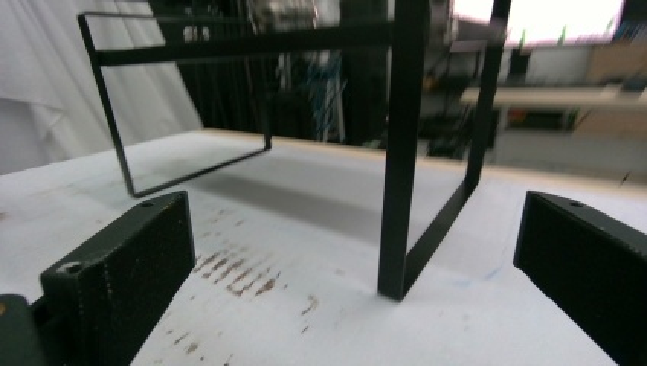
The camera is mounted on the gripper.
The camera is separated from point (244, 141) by twenty-three inches.
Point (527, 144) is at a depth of sixty inches.
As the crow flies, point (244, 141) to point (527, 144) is fifty-seven inches.
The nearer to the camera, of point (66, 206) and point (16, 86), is point (66, 206).
